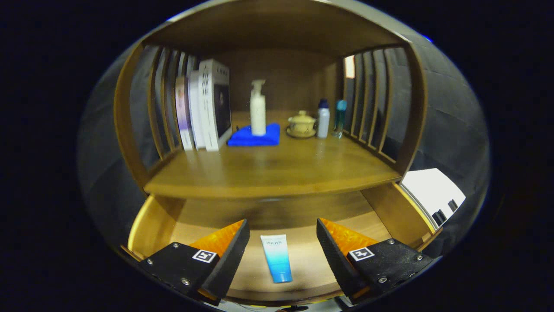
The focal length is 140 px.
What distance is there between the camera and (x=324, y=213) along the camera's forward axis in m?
0.280

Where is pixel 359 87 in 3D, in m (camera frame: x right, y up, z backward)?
(0.243, 0.262, -0.331)

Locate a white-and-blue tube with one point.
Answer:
(277, 258)

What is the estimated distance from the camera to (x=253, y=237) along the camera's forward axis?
0.756 ft

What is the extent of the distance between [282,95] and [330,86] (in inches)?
7.18

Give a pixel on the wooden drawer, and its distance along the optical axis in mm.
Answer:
[389, 212], 220 mm

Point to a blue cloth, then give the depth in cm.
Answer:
(254, 141), 35.2 cm

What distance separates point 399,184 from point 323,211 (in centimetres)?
18.8

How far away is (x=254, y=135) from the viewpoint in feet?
1.198

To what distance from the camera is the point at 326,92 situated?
0.437 m

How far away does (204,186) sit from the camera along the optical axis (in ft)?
0.682

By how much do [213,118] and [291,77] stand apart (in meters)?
0.305

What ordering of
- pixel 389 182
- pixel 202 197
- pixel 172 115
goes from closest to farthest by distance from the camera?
pixel 202 197, pixel 389 182, pixel 172 115

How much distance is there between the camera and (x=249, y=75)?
37.9cm

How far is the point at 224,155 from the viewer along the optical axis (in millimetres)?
304

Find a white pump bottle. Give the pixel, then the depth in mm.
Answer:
[257,108], 349 mm

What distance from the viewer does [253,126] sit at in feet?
1.240

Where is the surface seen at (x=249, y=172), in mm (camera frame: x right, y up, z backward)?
(-55, -22, -247)

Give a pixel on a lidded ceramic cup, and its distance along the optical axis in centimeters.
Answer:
(302, 124), 37.2 centimeters

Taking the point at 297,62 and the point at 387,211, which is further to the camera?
the point at 297,62

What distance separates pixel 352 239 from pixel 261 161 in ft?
0.756

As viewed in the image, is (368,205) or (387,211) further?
(368,205)
